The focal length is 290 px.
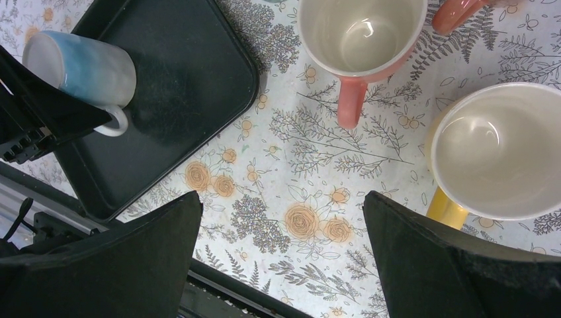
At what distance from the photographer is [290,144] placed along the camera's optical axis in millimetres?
320

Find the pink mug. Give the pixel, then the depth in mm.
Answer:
(360,33), 278 mm

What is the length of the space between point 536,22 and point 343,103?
178mm

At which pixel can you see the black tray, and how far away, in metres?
(178, 85), 0.362 metres

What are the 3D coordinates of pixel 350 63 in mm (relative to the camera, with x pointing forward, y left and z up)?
(285, -68, 98)

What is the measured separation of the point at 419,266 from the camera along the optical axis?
88 millimetres

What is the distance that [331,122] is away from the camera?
0.301m

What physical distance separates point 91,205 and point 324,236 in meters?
0.351

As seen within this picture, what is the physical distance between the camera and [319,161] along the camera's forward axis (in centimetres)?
31.0

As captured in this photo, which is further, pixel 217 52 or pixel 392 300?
pixel 217 52

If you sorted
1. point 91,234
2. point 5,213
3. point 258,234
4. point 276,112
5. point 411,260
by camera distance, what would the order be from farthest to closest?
1. point 5,213
2. point 91,234
3. point 258,234
4. point 276,112
5. point 411,260

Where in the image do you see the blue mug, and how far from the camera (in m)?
(83, 65), 0.319 m

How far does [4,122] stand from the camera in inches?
10.44

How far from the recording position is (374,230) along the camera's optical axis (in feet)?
0.432

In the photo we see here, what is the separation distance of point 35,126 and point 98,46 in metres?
0.129

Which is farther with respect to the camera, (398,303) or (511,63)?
(511,63)

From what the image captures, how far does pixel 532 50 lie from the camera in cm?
23.4

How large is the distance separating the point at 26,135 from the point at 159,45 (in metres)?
0.179

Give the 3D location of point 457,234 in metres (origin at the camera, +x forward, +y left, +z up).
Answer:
(0.087, -0.053, -0.022)

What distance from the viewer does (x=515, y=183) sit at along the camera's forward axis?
20.5 centimetres
